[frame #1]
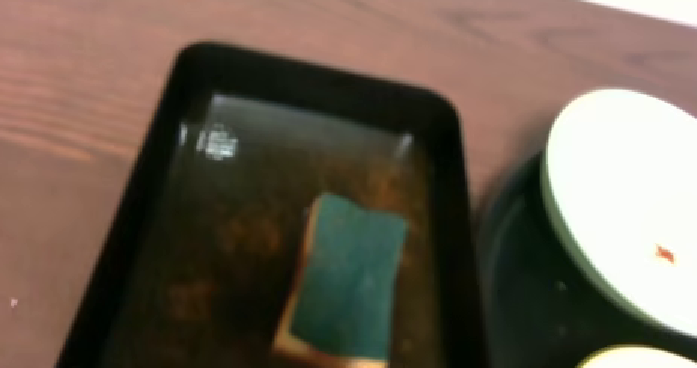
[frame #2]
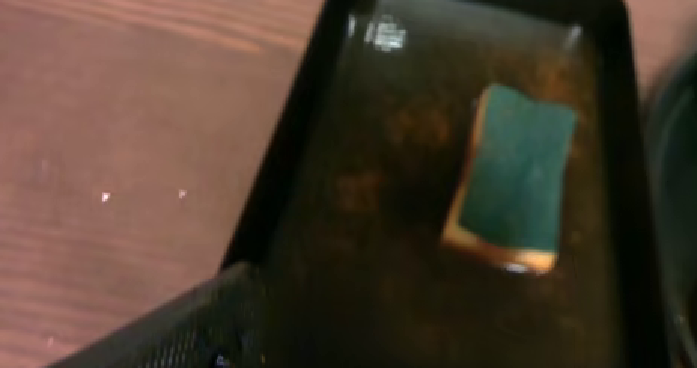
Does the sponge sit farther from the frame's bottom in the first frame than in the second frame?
No
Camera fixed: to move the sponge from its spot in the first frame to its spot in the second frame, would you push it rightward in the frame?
Yes
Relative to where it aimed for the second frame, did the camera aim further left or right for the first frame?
Right
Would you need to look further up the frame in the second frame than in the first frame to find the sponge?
Yes
